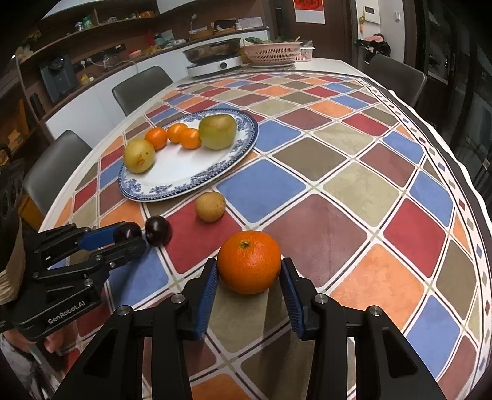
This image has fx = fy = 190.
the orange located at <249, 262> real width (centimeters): 3.8
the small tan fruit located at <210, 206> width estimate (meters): 0.027
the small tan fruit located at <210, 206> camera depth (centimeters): 15.6
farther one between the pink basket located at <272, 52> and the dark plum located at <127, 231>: pink basket
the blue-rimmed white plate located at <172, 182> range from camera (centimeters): 20.6
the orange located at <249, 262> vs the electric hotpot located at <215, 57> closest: orange
